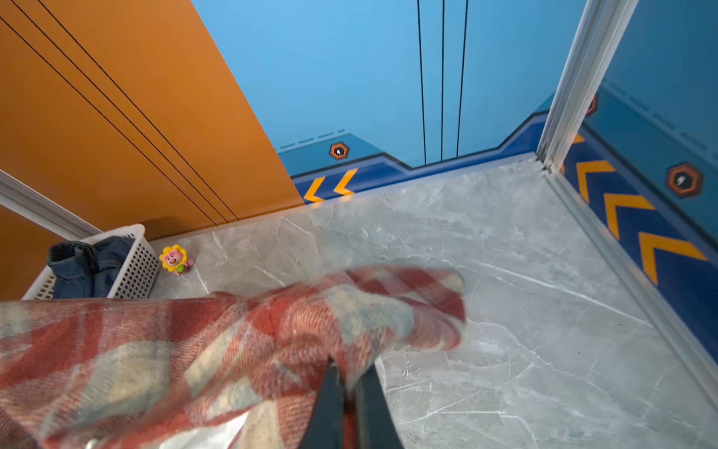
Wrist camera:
Query: Distance of the point at [346, 360] from the lens? Measure in centimetres.
Result: Roughly 8.2 cm
Query: what is distance of the point at [594, 265] to the camera
Measure in centimetres.
Result: Roughly 39.7 cm
Query: Please tell me the depth of the point at [65, 266] as seen from the camera. Measure in centimetres.
Result: Roughly 52.0 cm
Query: From where the camera is, is the point at [599, 175] the more distant one compared to the point at [511, 320]?
Result: Yes
Query: Is the point at [617, 116] in excess of 26 cm from the lens?
Result: Yes
Query: Checking: how far is the point at [276, 94] from my camera right now? Measure in centimetres.
Result: Roughly 46.9 cm
Query: Taking depth into account, what's the distance between the point at [276, 94] and the point at [594, 265]? Measure in centimetres.
Result: Roughly 60.0 cm
